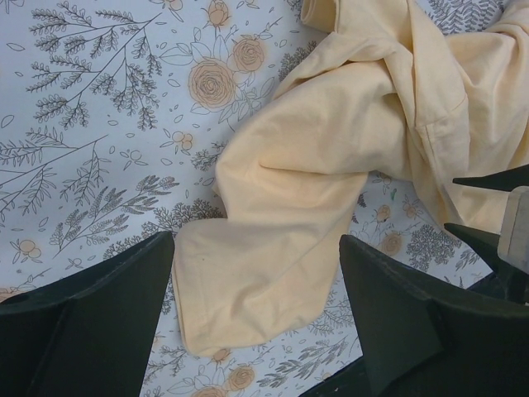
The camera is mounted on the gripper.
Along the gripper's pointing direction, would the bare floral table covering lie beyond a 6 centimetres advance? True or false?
True.
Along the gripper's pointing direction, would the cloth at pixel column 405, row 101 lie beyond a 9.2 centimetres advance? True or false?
True.
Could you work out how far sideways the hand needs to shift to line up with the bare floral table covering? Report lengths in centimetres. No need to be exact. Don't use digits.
Ten centimetres to the left.
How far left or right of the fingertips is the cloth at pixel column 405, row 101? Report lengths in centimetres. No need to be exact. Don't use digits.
Thirteen centimetres to the right.
